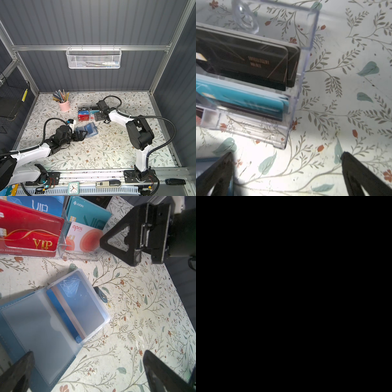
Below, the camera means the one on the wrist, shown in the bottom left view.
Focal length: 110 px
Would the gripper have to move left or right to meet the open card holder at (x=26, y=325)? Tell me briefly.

Left, that's it.

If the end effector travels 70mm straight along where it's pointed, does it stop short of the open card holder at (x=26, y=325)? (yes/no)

no

